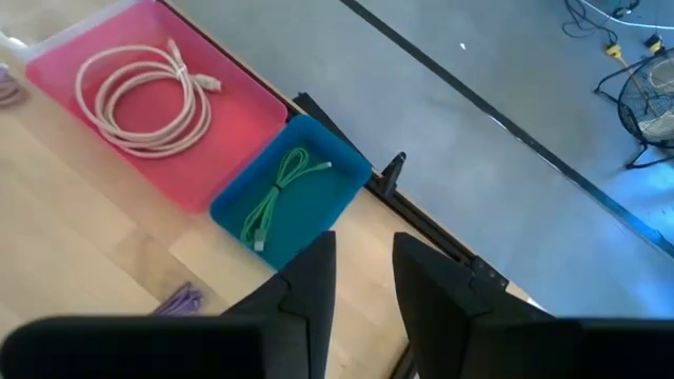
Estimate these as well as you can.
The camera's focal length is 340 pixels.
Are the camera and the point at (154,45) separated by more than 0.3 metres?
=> yes
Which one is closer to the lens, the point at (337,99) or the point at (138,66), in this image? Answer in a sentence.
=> Between the point at (337,99) and the point at (138,66), the one that comes first in depth is the point at (138,66).
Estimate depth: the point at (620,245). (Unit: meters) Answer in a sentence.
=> The distance between the lens and the point at (620,245) is 1.77 metres.
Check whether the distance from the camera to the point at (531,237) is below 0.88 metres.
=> no
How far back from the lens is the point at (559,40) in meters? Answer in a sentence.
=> Seen from the camera, the point at (559,40) lies at a depth of 2.25 metres.
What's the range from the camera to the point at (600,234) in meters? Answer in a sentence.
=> The point at (600,234) lies at roughly 1.76 metres from the camera.
